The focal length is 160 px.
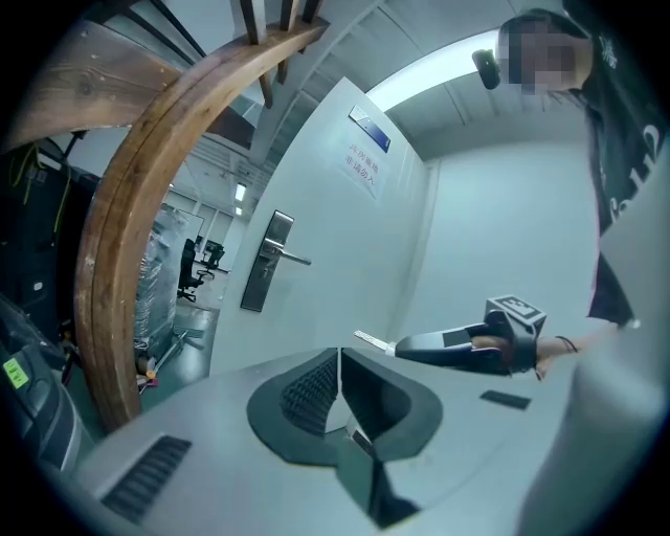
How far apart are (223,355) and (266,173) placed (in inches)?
120.88

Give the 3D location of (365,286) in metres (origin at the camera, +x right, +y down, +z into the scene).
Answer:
(0.142, 0.085, 0.764)

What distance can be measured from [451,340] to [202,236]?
5713mm

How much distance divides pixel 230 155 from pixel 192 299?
2648 mm

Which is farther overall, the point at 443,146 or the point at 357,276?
the point at 443,146

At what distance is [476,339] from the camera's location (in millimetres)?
135

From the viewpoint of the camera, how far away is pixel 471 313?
0.653 meters

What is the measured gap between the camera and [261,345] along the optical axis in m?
0.516

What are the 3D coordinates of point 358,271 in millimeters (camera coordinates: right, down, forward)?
(100, 12, 726)

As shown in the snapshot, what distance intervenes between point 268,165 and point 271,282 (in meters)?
2.642

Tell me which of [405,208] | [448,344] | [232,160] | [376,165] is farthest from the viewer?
[232,160]

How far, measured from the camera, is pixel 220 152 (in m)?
2.148

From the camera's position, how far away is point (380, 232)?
2.547ft

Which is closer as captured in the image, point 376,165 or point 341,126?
point 341,126

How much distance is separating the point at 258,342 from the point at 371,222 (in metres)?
0.704

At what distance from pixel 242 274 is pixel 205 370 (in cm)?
131.0

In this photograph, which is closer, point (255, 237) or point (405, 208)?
point (255, 237)

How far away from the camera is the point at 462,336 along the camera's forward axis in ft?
0.445

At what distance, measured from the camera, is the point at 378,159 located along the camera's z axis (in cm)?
71.7

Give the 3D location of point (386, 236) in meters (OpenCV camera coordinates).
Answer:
(0.264, -0.174, 0.806)

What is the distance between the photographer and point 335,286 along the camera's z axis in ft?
2.178

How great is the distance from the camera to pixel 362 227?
709mm

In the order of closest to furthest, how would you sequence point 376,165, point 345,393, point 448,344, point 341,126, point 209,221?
point 345,393, point 448,344, point 341,126, point 376,165, point 209,221
